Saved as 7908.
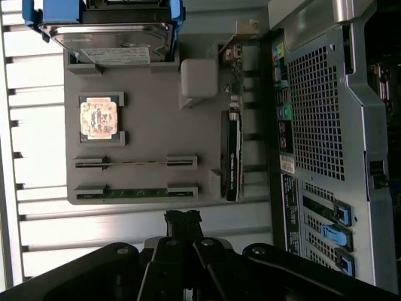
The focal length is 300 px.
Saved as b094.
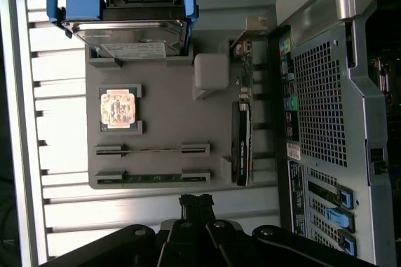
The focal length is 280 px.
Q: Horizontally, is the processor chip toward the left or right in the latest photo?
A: left
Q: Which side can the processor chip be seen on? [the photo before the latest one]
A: left
